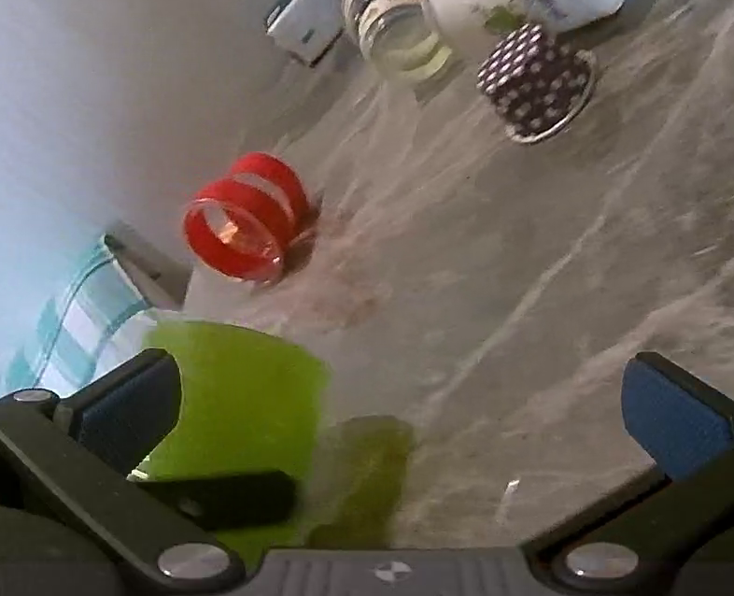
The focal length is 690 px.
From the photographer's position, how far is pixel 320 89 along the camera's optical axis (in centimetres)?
63.7

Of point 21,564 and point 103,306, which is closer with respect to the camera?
point 21,564

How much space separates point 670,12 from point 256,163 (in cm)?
28.5

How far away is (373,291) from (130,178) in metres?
0.748

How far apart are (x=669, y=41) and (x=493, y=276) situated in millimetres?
116

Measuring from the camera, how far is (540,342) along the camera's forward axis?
8.75 inches

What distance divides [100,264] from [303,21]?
485 mm

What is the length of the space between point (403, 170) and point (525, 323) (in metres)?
0.171

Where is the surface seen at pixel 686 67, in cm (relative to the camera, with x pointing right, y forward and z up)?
(11.7, 22.6, 8.1)

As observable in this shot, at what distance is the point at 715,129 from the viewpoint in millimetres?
200

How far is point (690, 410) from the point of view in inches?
3.98

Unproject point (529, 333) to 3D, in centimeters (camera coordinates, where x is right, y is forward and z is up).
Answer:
(5.4, 22.9, -1.3)

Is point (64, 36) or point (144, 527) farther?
point (64, 36)

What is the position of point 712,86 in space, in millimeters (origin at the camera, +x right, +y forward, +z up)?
(119, 210, 70)

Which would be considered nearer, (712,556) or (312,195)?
(712,556)

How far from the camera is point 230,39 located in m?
0.855

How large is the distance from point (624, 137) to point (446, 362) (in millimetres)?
106

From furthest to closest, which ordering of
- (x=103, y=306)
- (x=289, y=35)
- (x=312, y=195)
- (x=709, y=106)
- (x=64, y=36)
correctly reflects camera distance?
(x=103, y=306)
(x=64, y=36)
(x=289, y=35)
(x=312, y=195)
(x=709, y=106)

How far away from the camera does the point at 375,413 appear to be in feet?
0.913

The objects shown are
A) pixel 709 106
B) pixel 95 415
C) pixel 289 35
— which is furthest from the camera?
pixel 289 35

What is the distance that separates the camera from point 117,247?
3.236 ft

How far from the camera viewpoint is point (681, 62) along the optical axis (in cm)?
23.0

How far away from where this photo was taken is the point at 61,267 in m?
1.070
